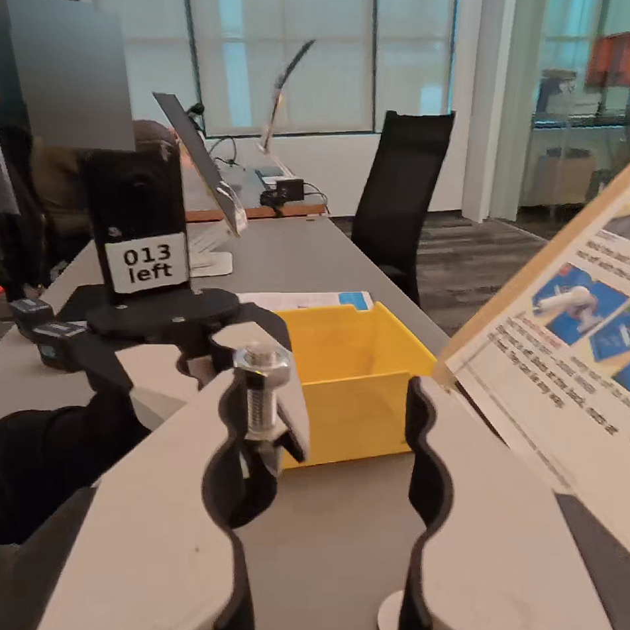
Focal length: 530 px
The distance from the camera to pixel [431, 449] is 3.9 inches.
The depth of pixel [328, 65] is 205.0 inches.
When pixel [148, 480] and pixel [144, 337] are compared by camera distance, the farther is pixel [144, 337].
